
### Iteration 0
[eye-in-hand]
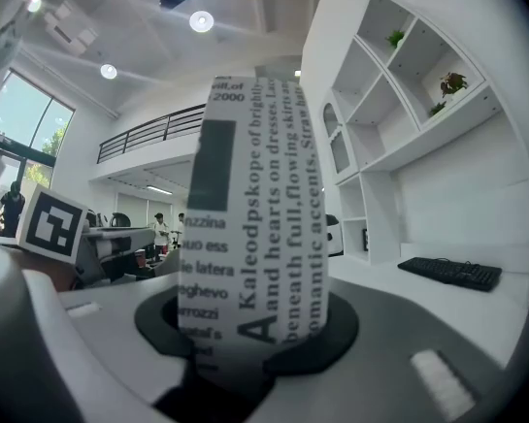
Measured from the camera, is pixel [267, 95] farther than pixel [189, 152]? No
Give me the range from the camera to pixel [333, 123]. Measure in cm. Depth: 87 centimetres.
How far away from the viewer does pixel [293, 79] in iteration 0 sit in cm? Estimated at 295 centimetres.
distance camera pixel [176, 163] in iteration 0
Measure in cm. Approximately 302 centimetres.

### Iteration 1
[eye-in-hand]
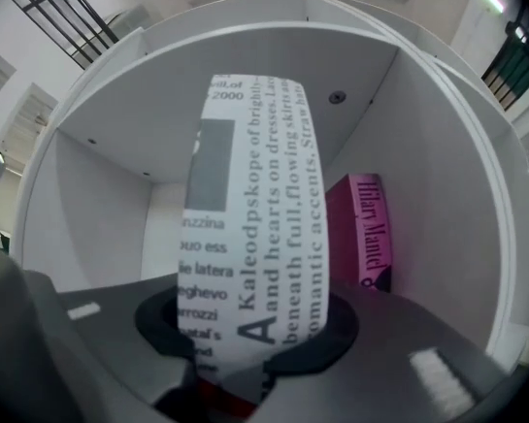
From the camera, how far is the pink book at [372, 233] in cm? 10 centimetres, roughly.
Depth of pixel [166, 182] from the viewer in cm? 28 centimetres from the camera.
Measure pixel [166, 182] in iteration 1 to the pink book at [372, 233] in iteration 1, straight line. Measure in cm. About 36 centimetres, straight-line.
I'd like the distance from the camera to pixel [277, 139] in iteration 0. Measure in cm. Approximately 7 centimetres.
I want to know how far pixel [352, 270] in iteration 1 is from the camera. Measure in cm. Somewhere near 10 centimetres.
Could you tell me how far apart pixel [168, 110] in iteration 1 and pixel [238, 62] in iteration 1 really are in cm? I'd say 8 centimetres.
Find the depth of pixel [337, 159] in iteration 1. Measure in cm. Close to 19 centimetres.
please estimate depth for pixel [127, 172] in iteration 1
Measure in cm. I'd estimate 21 centimetres.
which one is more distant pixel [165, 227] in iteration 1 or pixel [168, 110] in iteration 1 Pixel [165, 227] in iteration 1 is further away.
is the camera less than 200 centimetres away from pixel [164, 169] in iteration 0 No
